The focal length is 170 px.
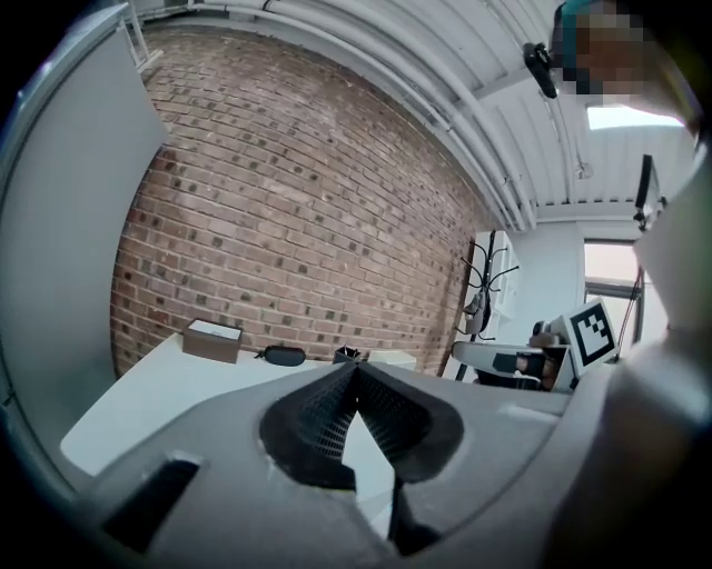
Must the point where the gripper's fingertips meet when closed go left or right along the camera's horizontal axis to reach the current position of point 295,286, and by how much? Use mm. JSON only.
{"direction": "left", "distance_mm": 272}

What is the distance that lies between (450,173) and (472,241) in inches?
26.74

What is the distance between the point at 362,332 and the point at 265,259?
0.607 metres

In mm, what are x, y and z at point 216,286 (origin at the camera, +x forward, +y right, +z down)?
(546, -547, 22)

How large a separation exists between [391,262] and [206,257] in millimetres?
889

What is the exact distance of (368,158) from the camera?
0.818m

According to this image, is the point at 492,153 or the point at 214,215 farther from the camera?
the point at 492,153

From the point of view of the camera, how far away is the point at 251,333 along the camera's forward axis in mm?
625

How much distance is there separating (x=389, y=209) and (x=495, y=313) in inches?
49.23

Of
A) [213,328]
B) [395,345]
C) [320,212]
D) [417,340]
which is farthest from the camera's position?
[417,340]

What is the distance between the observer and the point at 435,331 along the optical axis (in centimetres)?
123.9

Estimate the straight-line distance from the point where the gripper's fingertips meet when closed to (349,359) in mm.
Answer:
579

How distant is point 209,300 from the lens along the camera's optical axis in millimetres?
536

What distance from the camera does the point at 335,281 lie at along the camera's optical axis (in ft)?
2.603

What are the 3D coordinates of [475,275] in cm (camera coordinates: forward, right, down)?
(129.5, 104.4, -4.8)

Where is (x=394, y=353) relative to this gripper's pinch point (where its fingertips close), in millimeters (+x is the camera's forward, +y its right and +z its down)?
(820, 215, 381)

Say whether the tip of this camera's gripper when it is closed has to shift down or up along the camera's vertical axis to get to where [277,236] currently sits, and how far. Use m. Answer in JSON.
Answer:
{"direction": "up", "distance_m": 0.238}

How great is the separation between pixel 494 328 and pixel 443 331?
491 mm

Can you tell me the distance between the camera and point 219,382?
37.1cm

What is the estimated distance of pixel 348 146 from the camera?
0.755 metres

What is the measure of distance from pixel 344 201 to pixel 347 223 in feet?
0.369

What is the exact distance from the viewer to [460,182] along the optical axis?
1299 millimetres

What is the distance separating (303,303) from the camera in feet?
2.384

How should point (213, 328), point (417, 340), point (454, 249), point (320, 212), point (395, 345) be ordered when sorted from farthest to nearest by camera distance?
point (454, 249) > point (417, 340) > point (395, 345) > point (320, 212) > point (213, 328)

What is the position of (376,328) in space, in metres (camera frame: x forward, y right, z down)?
(0.939, 0.116, 0.276)

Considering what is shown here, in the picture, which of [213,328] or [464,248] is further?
[464,248]

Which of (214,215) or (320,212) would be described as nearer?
(214,215)
